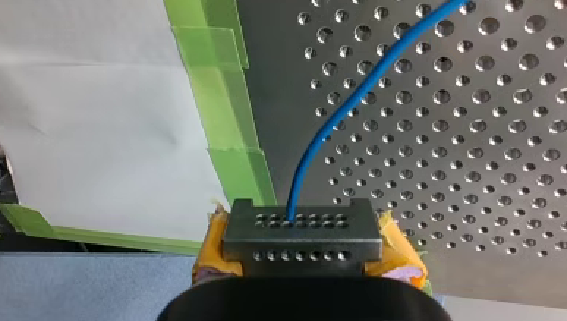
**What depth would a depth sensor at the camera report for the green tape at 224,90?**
28.7 cm

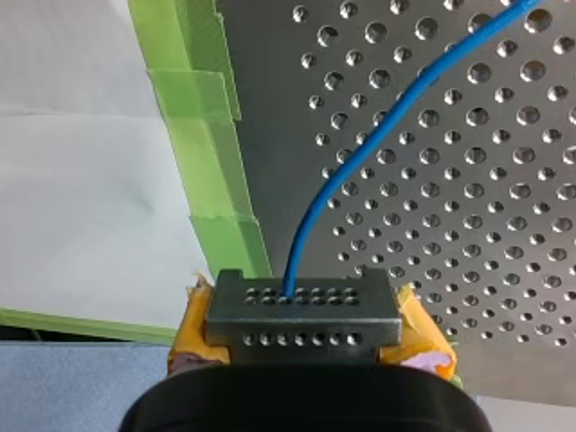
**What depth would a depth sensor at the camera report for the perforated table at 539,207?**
26.3 cm

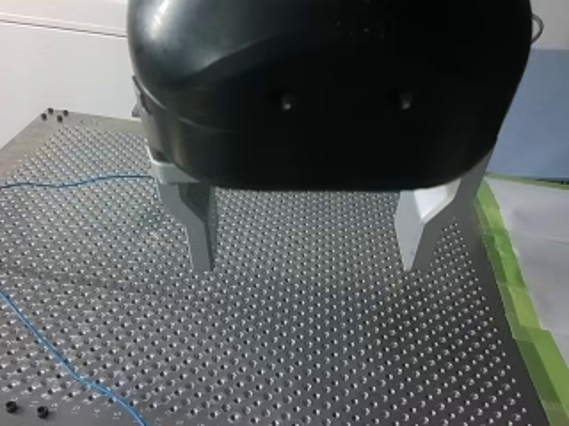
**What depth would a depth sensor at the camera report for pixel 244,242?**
76.6 cm

